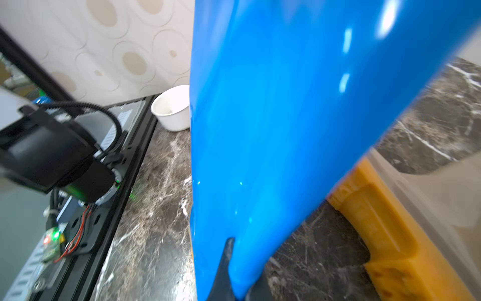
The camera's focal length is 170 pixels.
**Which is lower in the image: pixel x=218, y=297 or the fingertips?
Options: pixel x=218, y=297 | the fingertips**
pixel x=218, y=297

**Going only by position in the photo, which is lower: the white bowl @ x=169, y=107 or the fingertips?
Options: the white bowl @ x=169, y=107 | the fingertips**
the fingertips

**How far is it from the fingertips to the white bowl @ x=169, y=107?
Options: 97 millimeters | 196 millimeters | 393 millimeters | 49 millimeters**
393 millimeters

